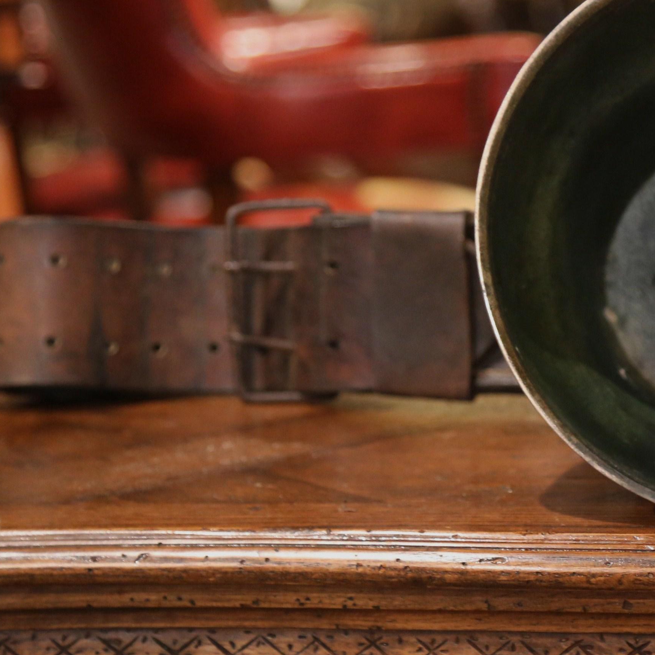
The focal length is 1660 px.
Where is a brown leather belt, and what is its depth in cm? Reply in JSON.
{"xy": [242, 307], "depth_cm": 73.0}
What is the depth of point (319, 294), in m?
0.723
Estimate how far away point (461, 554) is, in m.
0.591
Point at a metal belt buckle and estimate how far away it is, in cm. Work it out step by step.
Location: (240, 308)
Edges: (256, 400), (260, 199)
Apparent span = sqrt((260 - 256)^2 + (400 - 199)^2) = 201 px
Actual span: about 8.8 cm
Distance = focal length * actual span / apparent span = 1660 * 8.8 / 201 = 72.7 cm
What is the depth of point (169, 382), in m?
0.744
